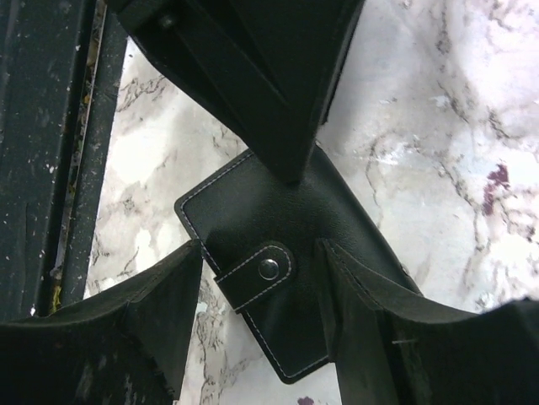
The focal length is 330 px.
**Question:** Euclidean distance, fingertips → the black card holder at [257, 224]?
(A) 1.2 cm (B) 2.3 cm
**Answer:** A

